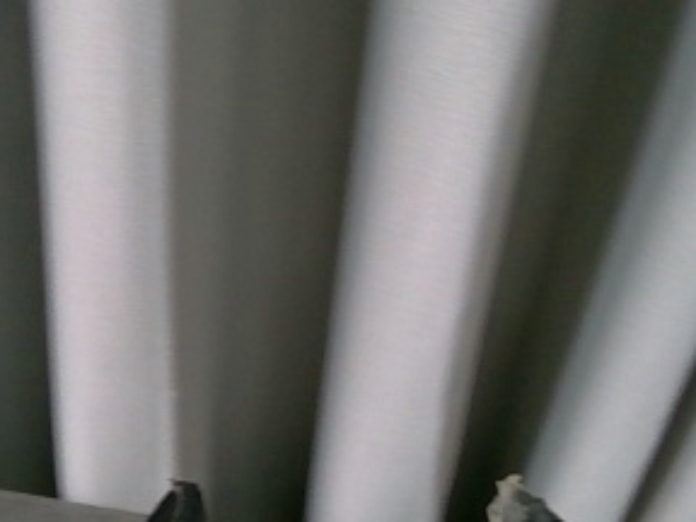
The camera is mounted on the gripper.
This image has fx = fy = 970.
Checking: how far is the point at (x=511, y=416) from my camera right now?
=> About 47.7 centimeters from the camera.
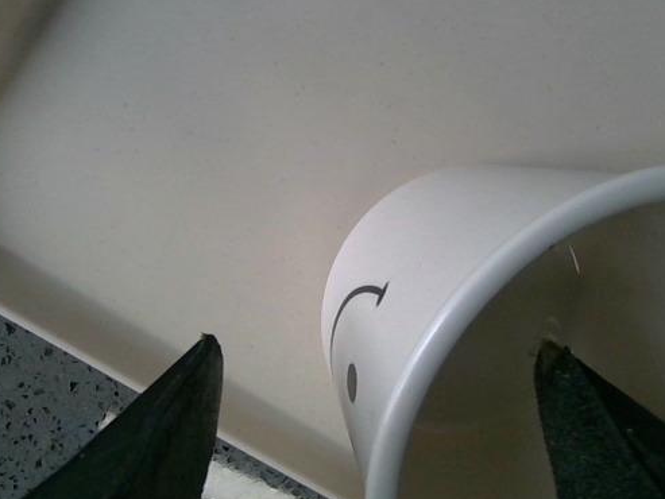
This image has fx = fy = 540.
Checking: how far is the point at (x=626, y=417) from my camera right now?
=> About 7.8 centimeters from the camera.
